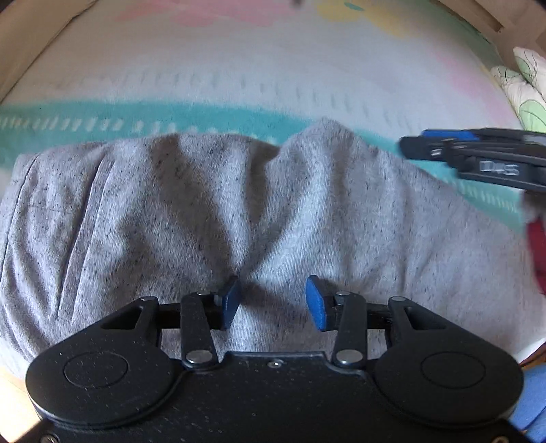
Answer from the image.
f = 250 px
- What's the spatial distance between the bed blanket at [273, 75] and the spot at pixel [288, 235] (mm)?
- 192 mm.
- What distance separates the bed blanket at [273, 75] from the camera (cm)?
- 24.9 cm.
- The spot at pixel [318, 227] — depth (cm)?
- 16.4 cm.
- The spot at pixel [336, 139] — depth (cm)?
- 19.0 cm.
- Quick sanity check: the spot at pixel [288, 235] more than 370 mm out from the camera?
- No.
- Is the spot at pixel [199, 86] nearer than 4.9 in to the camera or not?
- No.
